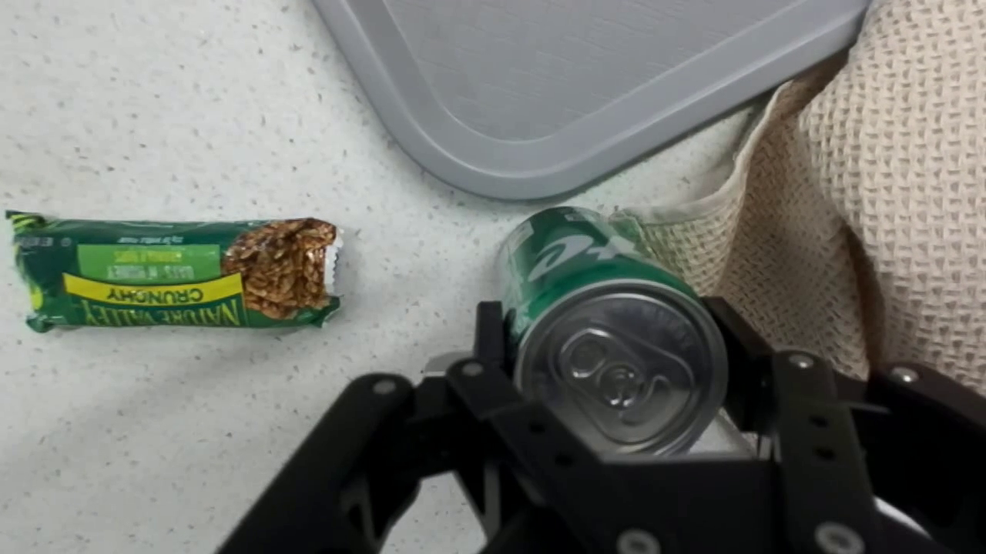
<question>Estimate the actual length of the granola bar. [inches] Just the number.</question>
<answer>4.7</answer>
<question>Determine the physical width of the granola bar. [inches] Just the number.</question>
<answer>1.6</answer>
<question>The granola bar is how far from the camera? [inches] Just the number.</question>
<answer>8.3</answer>
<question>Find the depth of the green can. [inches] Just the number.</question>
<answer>5.6</answer>
